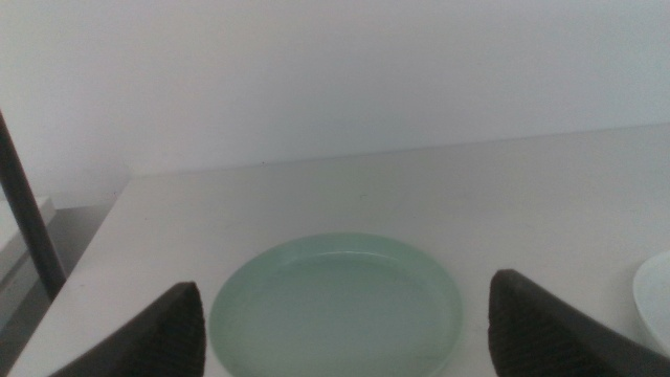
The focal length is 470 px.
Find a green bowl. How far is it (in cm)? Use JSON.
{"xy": [335, 305], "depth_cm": 37.7}
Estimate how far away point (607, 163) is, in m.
0.588
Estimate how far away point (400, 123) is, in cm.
64.8
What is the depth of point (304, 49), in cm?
59.3
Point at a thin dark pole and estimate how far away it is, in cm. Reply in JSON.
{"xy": [26, 211], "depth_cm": 40.5}
